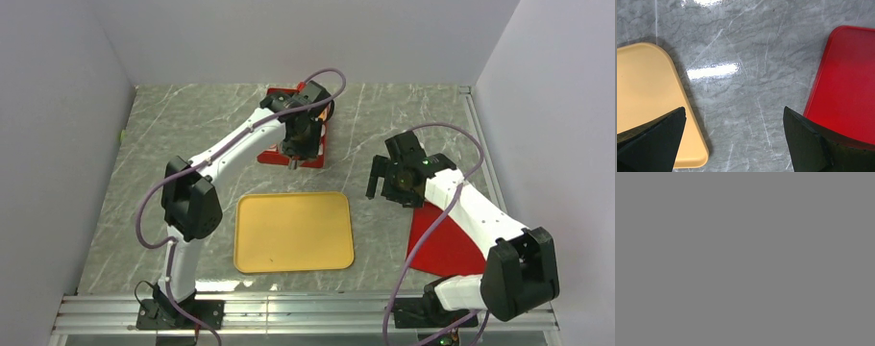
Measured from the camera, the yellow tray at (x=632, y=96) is 26 cm away.
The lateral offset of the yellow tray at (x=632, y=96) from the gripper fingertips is 16 cm left.
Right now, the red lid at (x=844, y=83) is 15 cm from the gripper tips.
